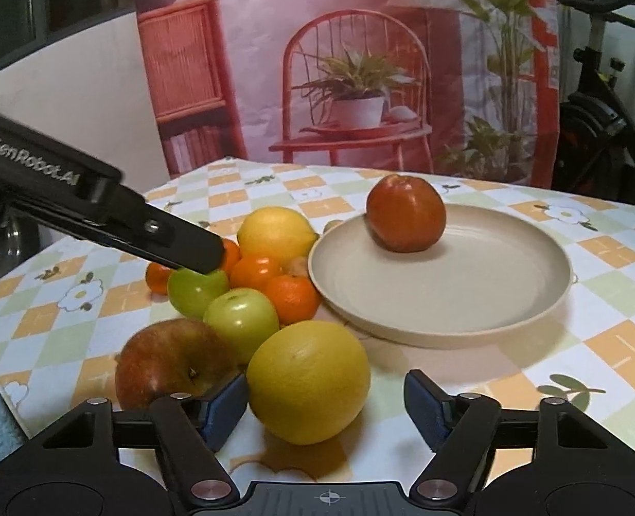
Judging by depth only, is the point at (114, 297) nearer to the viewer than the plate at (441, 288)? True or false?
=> false
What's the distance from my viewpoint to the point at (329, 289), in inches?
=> 10.3 inches
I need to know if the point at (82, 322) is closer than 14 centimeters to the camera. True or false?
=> false
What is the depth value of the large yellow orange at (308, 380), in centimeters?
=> 13.1 centimeters
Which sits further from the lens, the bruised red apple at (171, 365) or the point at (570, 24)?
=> the point at (570, 24)
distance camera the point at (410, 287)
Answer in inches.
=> 10.7 inches
